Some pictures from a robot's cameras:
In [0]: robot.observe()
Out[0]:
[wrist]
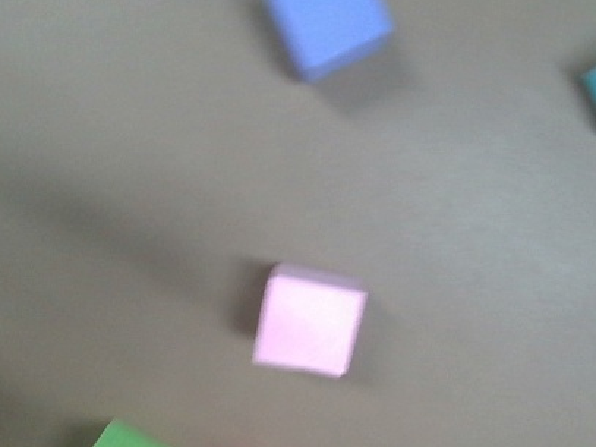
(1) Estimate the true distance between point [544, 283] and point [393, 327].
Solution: I'd say 5.0in.
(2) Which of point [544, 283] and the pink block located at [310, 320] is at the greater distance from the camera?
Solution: Farther: point [544, 283]
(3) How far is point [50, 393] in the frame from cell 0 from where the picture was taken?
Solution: Roughly 17.5in.
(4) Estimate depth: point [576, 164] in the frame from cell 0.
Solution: 17.0in or so.
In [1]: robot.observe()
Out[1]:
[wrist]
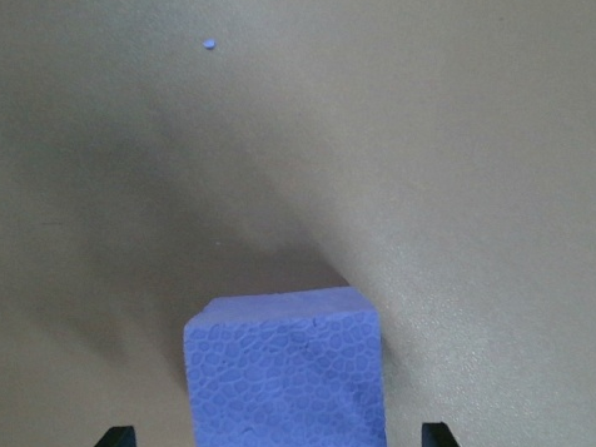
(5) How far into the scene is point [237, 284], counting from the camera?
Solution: Roughly 8.0in.
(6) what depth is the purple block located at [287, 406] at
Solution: The depth is 5.7in.
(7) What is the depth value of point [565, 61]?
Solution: I'd say 8.0in.
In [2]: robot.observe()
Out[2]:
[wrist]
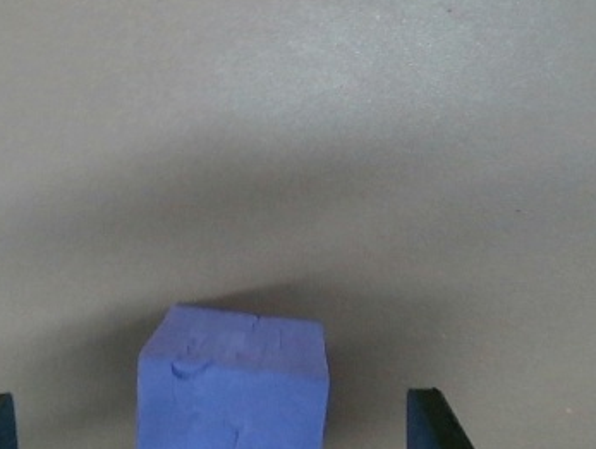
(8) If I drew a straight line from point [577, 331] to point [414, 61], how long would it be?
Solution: Just about 4.9in.
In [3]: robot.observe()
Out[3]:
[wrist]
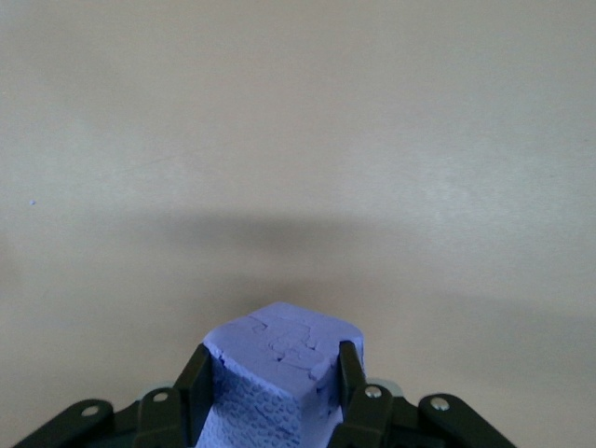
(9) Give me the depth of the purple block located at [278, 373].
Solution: Maybe 5.2in.
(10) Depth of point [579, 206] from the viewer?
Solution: Approximately 11.3in.
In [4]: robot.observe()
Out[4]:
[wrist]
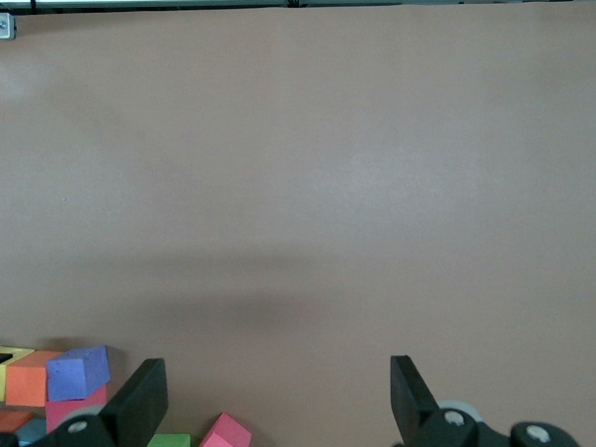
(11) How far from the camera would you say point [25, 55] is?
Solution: About 24.9in from the camera.
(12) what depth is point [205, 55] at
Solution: 24.1in.
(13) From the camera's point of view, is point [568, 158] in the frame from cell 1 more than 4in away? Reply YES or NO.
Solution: YES.
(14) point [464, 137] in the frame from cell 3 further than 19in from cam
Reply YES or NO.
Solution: NO.
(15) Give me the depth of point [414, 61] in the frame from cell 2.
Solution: It's roughly 10.2in from the lens.
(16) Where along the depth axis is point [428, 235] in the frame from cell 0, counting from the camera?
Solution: 17.2in or so.
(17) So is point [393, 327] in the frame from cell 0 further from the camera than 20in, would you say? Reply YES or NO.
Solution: NO.
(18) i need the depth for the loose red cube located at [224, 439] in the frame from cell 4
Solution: I'd estimate 22.3in.
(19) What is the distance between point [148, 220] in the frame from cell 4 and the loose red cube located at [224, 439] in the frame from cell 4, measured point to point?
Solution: Around 14.1in.
